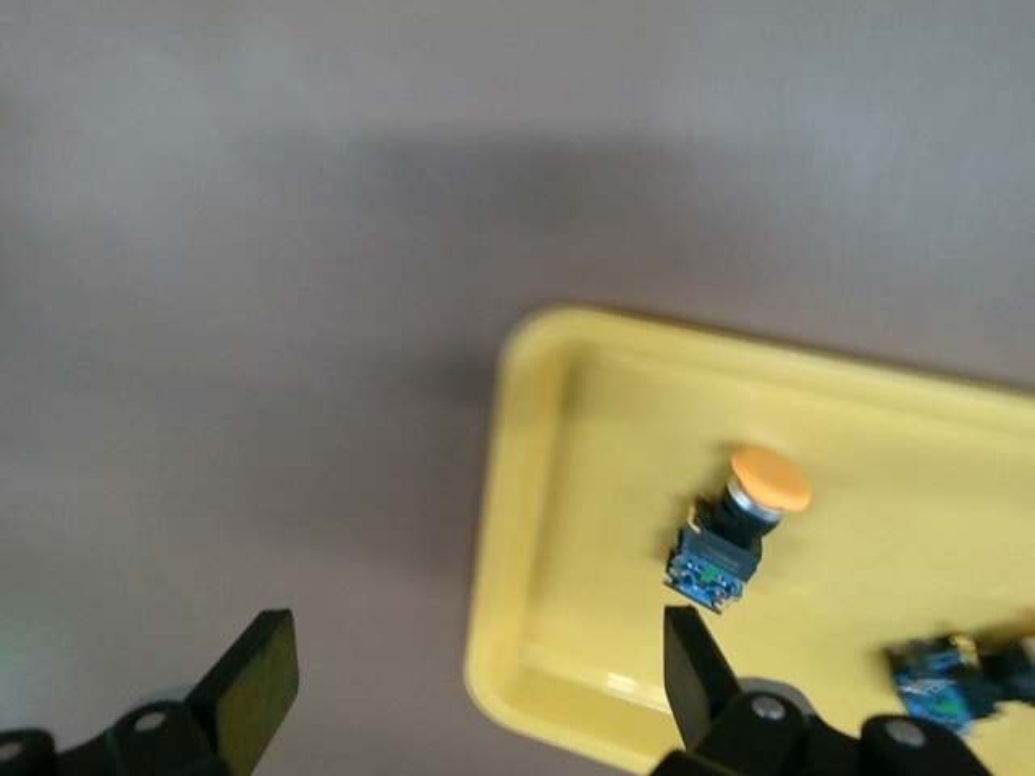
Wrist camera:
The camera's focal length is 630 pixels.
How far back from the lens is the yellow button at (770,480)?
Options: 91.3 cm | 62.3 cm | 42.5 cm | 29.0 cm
29.0 cm
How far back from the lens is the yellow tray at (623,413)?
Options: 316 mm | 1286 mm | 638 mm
316 mm
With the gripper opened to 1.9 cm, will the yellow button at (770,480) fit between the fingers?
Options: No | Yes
No
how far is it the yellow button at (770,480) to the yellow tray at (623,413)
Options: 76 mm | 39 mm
76 mm
